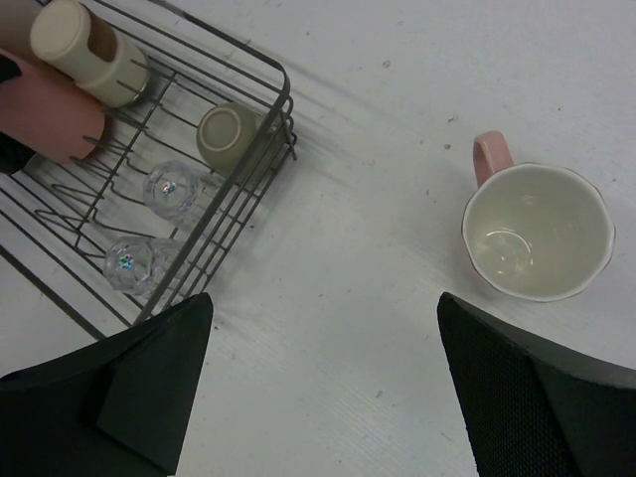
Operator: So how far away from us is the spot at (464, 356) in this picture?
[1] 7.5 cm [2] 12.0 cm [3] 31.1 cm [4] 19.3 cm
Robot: 2
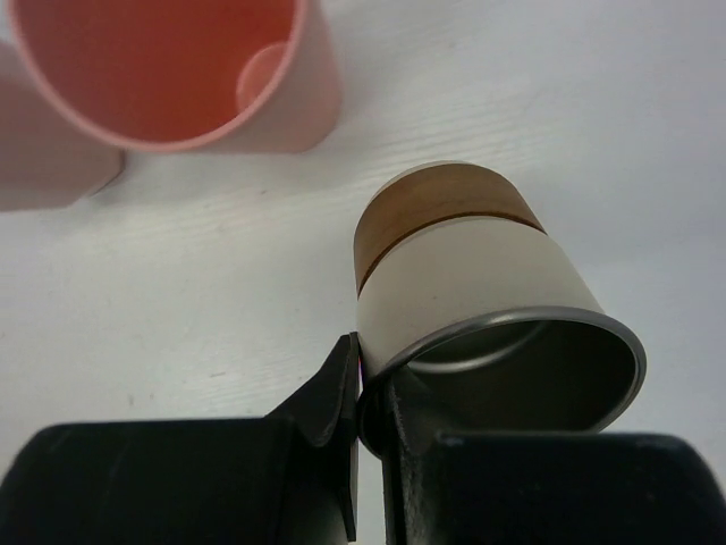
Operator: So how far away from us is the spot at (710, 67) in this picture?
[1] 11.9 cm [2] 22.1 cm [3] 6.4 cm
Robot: 2
